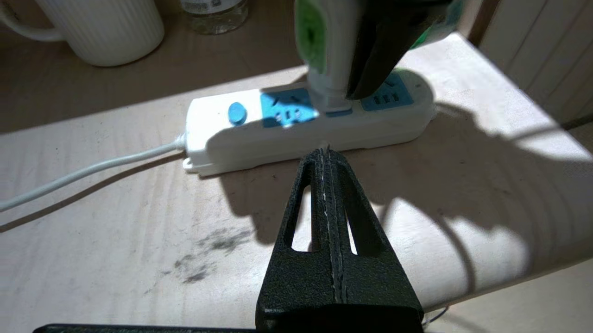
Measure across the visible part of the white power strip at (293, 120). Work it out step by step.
True size ≈ 15.6 cm
Opposite edges: (185, 139), (433, 98)
Size in pixels = √((433 - 185)² + (139 - 98)²) = 251 px
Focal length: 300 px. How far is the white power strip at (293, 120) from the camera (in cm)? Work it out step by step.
Depth = focal length · true size / size in pixels = 300 · 15.6 / 251 = 18.6 cm
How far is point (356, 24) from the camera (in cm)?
12.7
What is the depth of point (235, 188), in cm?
20.1
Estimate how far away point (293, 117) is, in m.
0.187
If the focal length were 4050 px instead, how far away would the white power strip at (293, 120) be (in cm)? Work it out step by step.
Depth = focal length · true size / size in pixels = 4050 · 15.6 / 251 = 251.7 cm
